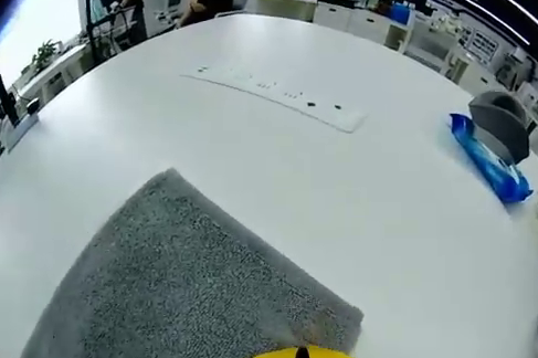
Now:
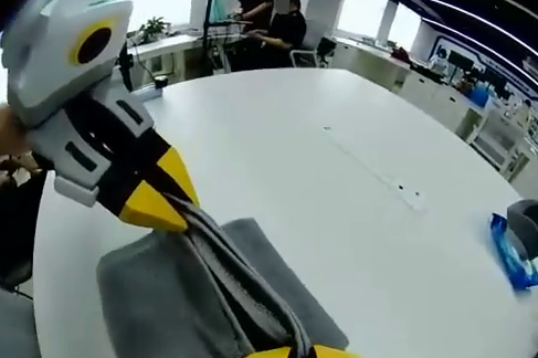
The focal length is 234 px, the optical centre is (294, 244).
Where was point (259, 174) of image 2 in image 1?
[113, 160]
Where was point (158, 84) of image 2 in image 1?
[31, 111]
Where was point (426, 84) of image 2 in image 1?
[339, 12]
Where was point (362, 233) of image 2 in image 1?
[260, 187]
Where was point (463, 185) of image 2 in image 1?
[402, 89]
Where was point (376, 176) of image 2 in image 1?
[274, 101]
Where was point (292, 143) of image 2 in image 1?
[158, 103]
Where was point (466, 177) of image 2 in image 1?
[403, 81]
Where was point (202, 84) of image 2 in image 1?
[78, 86]
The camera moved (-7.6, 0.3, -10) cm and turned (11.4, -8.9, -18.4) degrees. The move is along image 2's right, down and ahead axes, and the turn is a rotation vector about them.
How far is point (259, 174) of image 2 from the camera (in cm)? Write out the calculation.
Match in image 1: (113, 160)
Lens distortion: too large to triangulate
Depth: about 32.2 cm
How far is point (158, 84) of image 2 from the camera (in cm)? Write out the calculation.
Match in image 1: (31, 111)
Lens distortion: too large to triangulate
Depth: about 44.1 cm
